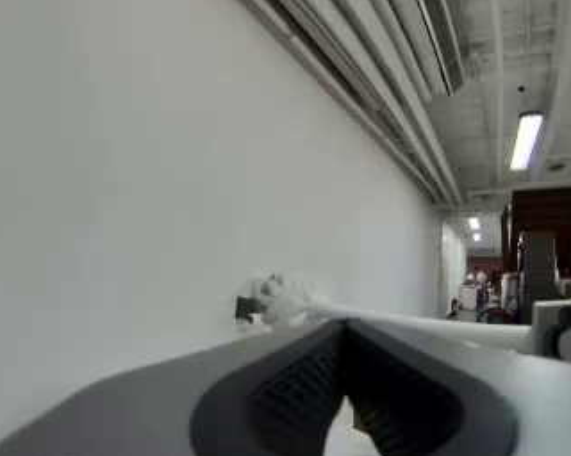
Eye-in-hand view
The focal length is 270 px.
Which of these two is further from the camera: point (359, 157), point (507, 193)?
Looking at point (359, 157) and point (507, 193), the one further back is point (507, 193).

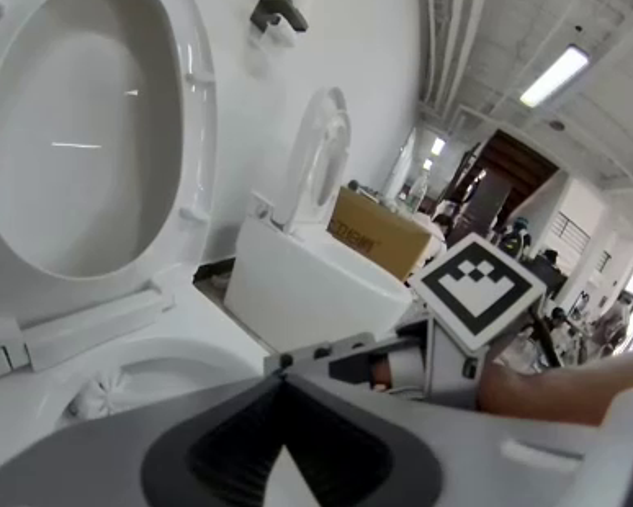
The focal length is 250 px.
Which of these two is further from the camera: point (419, 54), point (287, 64)?
Looking at point (419, 54) and point (287, 64), the one further back is point (419, 54).

